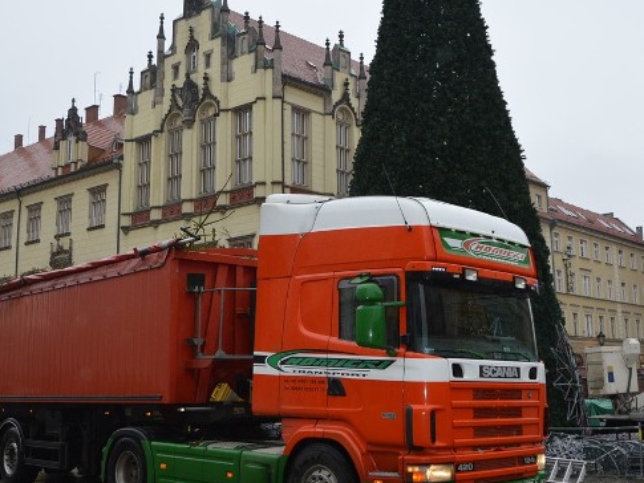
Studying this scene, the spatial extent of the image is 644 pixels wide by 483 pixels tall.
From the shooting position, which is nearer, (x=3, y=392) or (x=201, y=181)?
(x=3, y=392)

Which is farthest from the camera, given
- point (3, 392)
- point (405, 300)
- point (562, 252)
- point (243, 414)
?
point (562, 252)

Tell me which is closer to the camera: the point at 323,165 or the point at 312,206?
the point at 312,206

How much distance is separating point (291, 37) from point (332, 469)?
32.7 metres

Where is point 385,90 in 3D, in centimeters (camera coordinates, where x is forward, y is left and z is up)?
(1796, -130, 308)

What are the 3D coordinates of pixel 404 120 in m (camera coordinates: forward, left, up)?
(17.56, -1.65, 2.43)

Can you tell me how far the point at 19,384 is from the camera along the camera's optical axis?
15436 millimetres

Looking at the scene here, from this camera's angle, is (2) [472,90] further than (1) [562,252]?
No

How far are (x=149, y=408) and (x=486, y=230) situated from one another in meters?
5.35

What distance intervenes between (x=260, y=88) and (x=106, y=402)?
21274 mm

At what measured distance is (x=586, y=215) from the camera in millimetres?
74968

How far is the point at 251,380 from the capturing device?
12.2m

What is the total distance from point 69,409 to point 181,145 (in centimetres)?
2266

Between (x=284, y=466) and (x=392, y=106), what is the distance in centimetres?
937

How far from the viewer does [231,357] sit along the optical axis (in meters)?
12.1

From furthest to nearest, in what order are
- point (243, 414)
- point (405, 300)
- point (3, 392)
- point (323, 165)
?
point (323, 165), point (3, 392), point (243, 414), point (405, 300)

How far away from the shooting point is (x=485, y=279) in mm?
9858

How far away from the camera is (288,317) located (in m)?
10.4

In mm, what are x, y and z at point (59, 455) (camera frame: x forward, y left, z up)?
(14424, 4143, -3379)

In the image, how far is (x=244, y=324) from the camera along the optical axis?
40.8 ft

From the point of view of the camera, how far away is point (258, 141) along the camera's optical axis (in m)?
32.4

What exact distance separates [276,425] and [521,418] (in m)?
3.15

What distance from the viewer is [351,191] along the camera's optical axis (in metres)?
18.4
